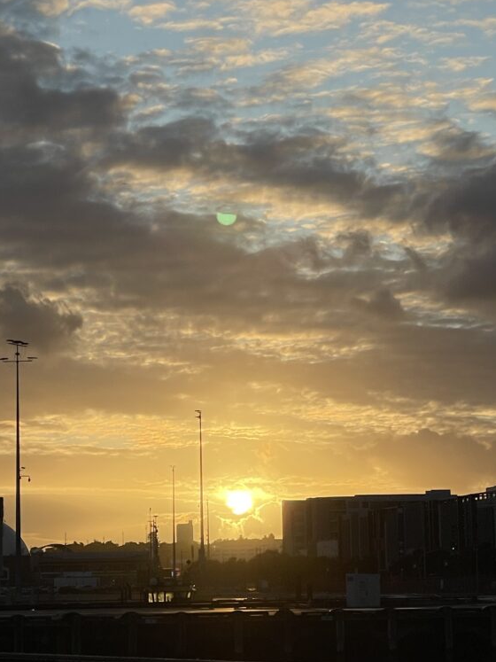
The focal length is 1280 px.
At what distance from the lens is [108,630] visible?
221ft

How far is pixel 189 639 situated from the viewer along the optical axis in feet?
225

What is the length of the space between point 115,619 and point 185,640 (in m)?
3.85

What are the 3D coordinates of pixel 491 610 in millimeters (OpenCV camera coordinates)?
(13316, 15300, 69831)

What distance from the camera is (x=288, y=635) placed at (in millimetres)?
66776

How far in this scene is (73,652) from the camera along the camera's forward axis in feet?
208

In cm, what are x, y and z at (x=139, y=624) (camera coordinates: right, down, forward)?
(-565, 1529, 6623)

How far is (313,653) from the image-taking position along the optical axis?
6924cm

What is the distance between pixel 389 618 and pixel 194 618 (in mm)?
10446

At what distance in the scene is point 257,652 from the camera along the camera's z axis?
229 feet

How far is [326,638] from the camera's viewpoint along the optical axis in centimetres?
6952

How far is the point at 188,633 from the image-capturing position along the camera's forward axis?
68.7m

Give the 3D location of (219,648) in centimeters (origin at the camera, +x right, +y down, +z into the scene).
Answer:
(-156, 1724, 6908)

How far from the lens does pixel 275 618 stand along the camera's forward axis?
2679 inches
